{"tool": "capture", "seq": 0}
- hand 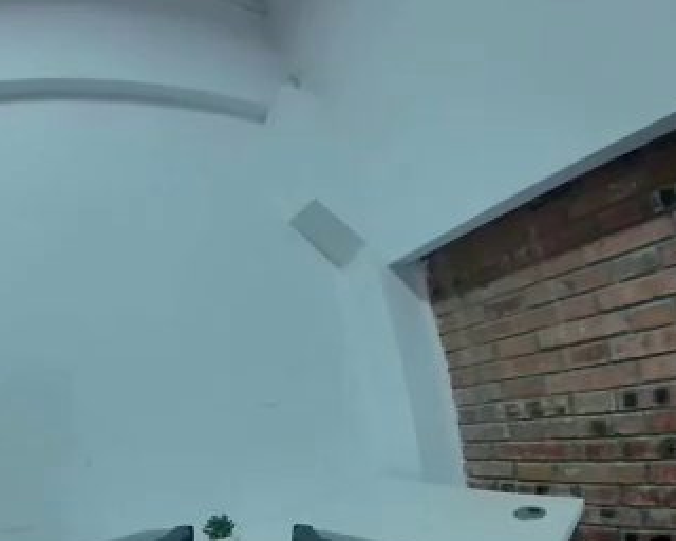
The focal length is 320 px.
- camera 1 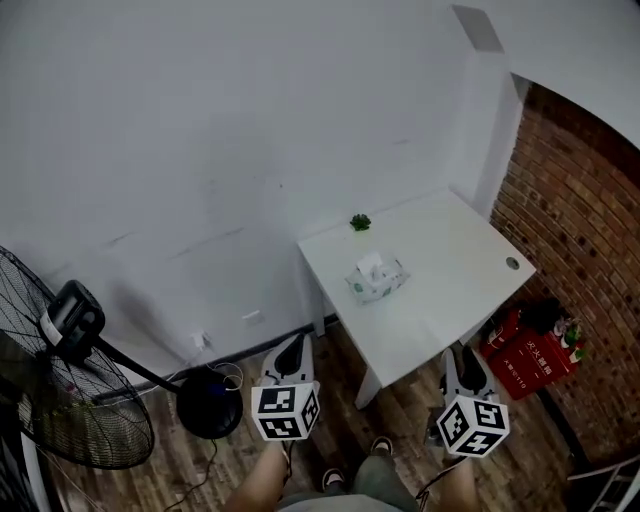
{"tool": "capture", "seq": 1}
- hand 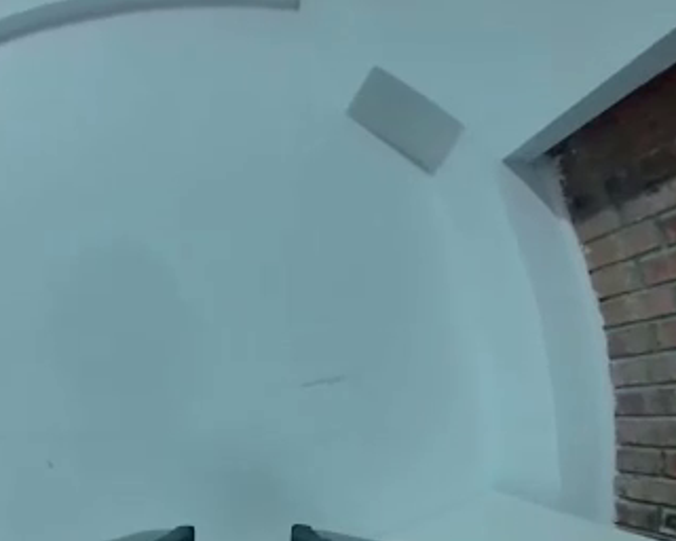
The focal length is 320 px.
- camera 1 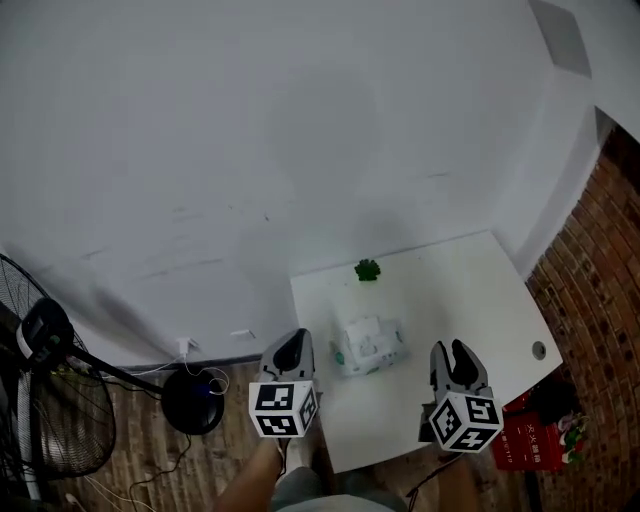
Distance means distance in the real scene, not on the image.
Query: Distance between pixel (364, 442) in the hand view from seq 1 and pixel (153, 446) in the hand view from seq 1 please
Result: 34.8 centimeters
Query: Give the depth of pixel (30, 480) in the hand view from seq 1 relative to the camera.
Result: 25.8 centimeters
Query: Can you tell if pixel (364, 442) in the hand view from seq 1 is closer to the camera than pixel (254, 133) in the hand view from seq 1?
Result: yep
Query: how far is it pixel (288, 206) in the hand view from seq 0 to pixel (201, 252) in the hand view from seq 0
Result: 37.7 centimeters
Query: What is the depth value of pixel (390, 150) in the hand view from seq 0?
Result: 100.3 centimeters
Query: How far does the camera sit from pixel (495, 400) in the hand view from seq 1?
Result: 59.3 centimeters
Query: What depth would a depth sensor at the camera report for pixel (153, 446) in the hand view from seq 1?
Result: 36.1 centimeters
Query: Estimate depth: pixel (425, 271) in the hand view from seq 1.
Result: 66.5 centimeters
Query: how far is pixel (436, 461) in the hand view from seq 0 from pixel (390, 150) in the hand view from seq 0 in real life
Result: 91.5 centimeters
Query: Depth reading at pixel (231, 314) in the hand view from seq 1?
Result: 48.5 centimeters
